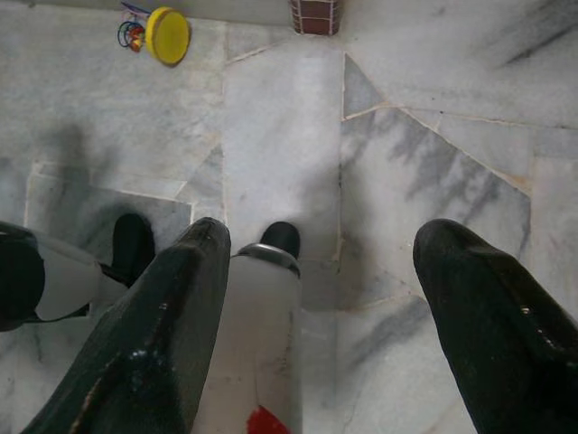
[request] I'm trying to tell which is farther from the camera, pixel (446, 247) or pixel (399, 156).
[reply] Pixel (399, 156).
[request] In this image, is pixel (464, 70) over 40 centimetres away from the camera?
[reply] Yes.
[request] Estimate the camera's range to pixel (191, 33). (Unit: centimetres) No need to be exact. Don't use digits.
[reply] Sixty-six centimetres.
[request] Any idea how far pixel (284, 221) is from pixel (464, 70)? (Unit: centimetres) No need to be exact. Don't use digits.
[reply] Forty centimetres.
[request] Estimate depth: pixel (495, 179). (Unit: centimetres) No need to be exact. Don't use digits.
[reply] Sixty-two centimetres.
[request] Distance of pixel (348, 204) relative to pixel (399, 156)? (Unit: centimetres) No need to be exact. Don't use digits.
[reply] Twelve centimetres.
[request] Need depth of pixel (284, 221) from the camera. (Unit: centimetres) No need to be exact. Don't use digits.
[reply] Sixty-five centimetres.
